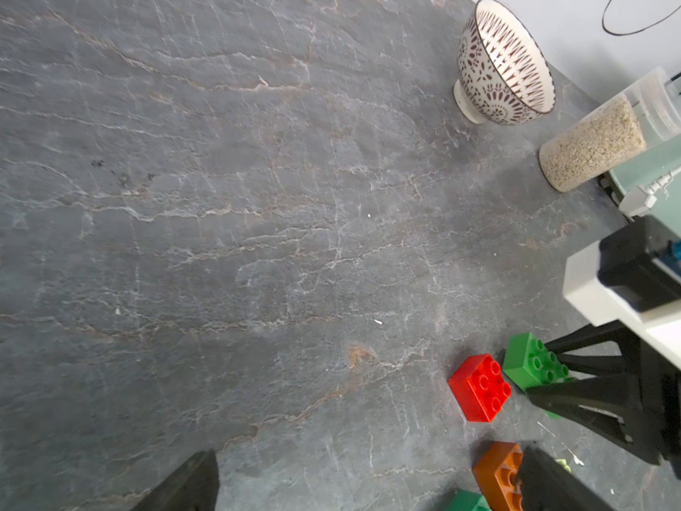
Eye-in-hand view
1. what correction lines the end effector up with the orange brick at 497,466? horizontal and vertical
In the wrist camera view, aligning the jaws with the orange brick at 497,466 takes a move of 3.3 in right and 4.3 in down.
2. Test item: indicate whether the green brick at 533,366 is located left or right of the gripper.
The side of the gripper that the green brick at 533,366 is on is the right.
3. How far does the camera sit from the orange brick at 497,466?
The photo places the orange brick at 497,466 at a depth of 8.3 in.
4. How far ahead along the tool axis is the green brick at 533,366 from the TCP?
Looking down the gripper's axis, the fingertips are behind the green brick at 533,366 by 5.0 in.
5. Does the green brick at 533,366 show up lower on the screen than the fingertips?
No.
